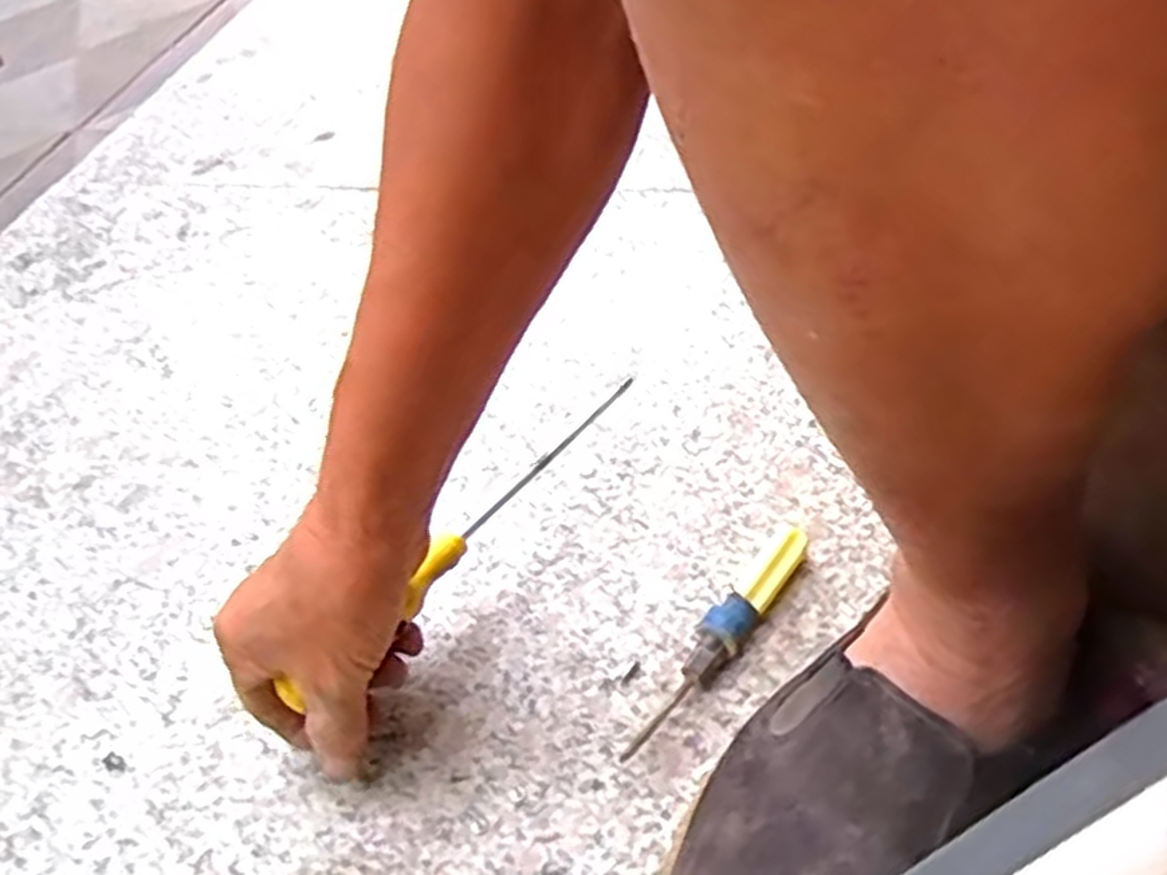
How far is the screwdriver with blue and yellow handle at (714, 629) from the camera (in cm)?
44.9
